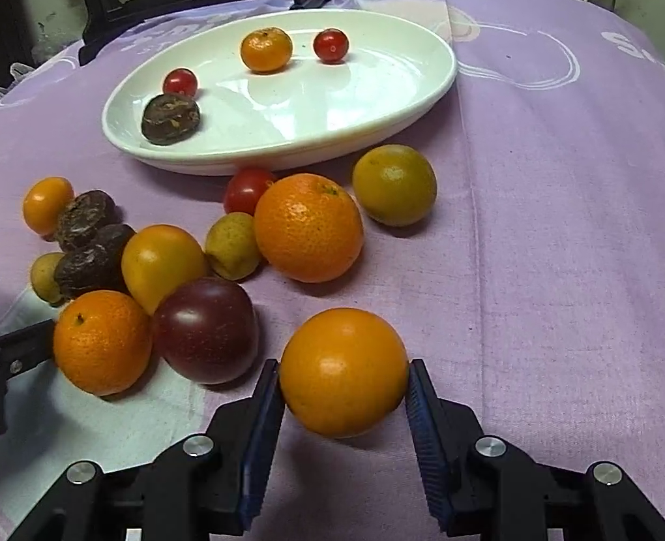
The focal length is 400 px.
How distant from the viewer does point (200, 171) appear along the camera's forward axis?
19.7 cm

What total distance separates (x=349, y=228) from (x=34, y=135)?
379 millimetres

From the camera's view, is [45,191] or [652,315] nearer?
[652,315]

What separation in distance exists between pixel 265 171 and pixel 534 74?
0.781 ft

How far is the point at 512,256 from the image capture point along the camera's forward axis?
16.8 centimetres

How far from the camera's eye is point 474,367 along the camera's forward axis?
14.1cm

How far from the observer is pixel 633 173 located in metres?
0.191

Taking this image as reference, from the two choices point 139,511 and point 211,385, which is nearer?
point 139,511

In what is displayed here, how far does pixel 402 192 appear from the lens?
6.61 inches

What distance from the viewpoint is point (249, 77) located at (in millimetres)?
300

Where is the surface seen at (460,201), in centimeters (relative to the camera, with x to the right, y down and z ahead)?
(6.4, -3.5, 19.3)

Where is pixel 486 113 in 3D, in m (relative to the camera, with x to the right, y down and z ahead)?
(0.100, -0.103, 0.236)

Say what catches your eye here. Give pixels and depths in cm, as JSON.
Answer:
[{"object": "dark plum", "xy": [207, 339], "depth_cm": 12.8}, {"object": "smooth orange fruit", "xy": [343, 371], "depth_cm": 9.9}]

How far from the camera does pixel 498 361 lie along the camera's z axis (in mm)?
140

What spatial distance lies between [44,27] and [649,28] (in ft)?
6.897

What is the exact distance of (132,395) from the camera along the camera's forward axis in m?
0.147

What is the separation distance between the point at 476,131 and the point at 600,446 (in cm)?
18.9

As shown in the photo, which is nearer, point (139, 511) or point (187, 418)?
point (139, 511)
